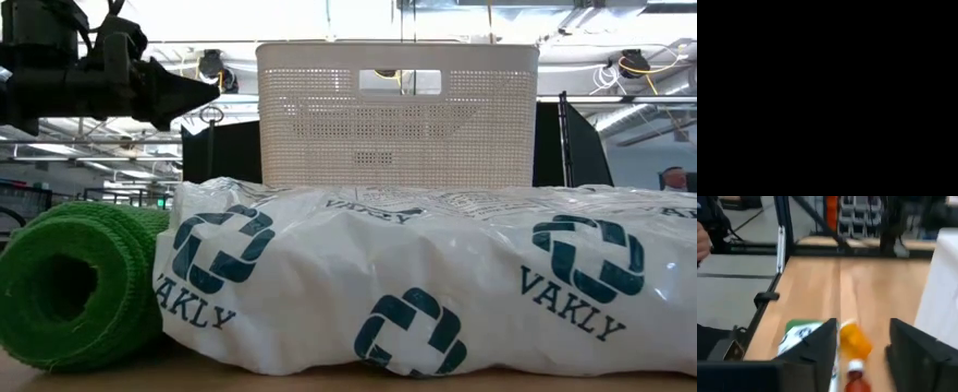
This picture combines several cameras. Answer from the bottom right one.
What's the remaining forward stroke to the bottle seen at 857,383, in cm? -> 11.2 cm.
